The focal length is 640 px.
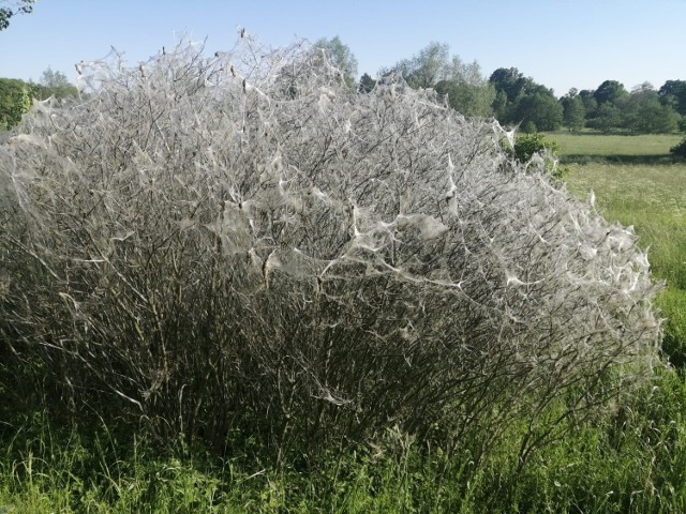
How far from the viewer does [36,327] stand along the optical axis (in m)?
3.46

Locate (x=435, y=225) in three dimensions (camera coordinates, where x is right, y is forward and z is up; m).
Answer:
(0.38, 2.63, 0.13)

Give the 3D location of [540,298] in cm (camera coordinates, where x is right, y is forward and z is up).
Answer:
(96, 313, -20)

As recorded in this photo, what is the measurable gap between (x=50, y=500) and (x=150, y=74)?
2.29 metres

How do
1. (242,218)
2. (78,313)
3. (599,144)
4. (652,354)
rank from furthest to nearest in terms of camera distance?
(599,144) → (652,354) → (78,313) → (242,218)

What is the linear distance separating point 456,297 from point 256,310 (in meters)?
0.95

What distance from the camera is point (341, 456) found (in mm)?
3258

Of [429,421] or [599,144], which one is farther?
[599,144]

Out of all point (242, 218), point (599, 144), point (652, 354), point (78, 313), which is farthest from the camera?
point (599, 144)

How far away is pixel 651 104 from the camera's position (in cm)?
7131

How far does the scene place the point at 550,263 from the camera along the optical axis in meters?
3.14

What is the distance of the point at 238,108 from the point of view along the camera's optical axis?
11.7ft

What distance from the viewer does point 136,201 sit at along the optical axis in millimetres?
2969

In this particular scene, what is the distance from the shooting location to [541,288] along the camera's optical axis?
3.15 meters

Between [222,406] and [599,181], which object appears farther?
[599,181]

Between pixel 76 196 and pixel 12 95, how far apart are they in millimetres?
34635

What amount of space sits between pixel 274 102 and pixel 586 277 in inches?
73.5

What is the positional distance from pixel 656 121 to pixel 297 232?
76.2m

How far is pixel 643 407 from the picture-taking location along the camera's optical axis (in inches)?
162

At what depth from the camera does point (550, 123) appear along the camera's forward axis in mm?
70812

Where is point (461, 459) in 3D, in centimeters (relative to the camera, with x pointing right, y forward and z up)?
(63, 342, -108)

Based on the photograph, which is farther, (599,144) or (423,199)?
(599,144)

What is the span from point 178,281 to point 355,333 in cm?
87
